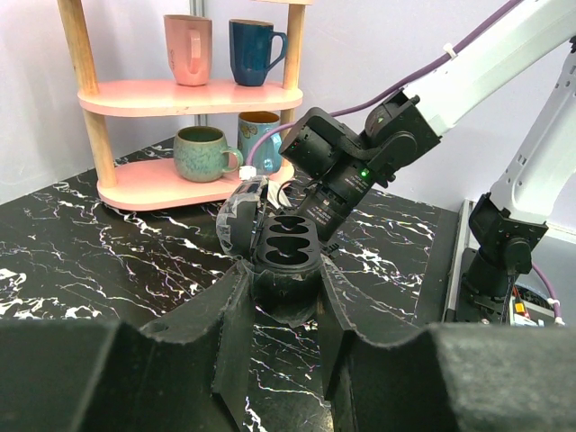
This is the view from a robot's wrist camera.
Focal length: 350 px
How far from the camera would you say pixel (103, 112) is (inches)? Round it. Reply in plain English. Around 21 inches.
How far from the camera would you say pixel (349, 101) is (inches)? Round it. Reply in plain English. Around 31 inches.
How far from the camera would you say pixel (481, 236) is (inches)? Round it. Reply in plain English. Around 19 inches.
